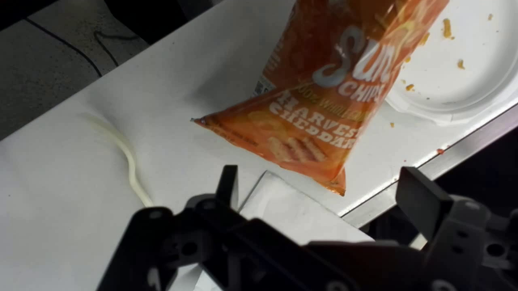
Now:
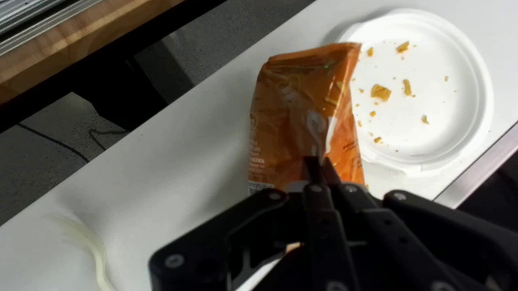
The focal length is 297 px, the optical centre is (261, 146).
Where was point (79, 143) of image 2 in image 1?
[84, 45]
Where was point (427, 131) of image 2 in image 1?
[462, 76]
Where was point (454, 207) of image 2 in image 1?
[469, 155]
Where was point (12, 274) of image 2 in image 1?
[48, 165]
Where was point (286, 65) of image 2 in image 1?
out of view
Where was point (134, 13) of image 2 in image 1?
out of view
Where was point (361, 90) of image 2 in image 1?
hidden
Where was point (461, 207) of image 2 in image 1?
[476, 156]
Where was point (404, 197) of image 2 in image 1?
on the gripper
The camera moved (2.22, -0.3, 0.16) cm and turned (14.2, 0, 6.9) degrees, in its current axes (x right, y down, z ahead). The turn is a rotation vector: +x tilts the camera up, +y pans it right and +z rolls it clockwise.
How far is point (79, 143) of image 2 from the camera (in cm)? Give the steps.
Match in image 1: (84, 45)
Lens distortion: small
With the camera's turn undone = (84, 45) rotated by (-14.2, 0, -6.9) degrees = (85, 143)
Parallax in x = 85 − 79 = 6 px, too small to triangulate
Estimated depth ≈ 114.1 cm
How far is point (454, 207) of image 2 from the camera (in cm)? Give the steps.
Match in image 1: (469, 155)
Lens distortion: small
With the camera's turn undone = (469, 155) rotated by (-14.2, 0, -6.9) degrees = (479, 204)
Parallax in x = 479 − 454 = 25 px
Pixels from centre = 479 − 261 = 218 px
Depth = (focal length × move right − pixels from centre × move ahead) / parallax = (297 × 2.22 − 218 × 0.16) / 25 = (659.34 − 34.88) / 25 = 624.46 / 25 = 25.0 cm
